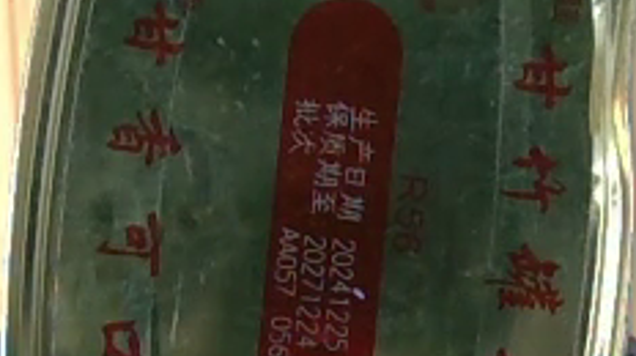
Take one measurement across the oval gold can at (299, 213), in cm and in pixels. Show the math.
True size ~ 6.9 cm
Edge pixels: (18, 198), (629, 232)
Apparent size = sqrt((629 - 18)**2 + (232 - 198)**2) = 612 px
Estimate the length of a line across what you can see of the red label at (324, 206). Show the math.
True size ~ 1.3 cm
Edge pixels: (272, 202), (387, 213)
Apparent size = sqrt((387 - 272)**2 + (213 - 202)**2) = 116 px
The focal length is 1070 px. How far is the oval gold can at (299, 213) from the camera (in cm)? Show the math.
Distance from the camera = focal length * true size / apparent size = 1070 * 6.9 / 612 = 12.1 cm
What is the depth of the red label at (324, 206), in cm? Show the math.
Distance from the camera = focal length * true size / apparent size = 1070 * 1.3 / 116 = 12.0 cm
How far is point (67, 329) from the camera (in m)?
0.121
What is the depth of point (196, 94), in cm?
12.2
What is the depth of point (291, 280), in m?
0.121
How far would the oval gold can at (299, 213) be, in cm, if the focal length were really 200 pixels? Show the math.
Distance from the camera = focal length * true size / apparent size = 200 * 6.9 / 612 = 2.3 cm
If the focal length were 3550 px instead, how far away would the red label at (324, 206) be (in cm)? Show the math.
Distance from the camera = focal length * true size / apparent size = 3550 * 1.3 / 116 = 39.8 cm
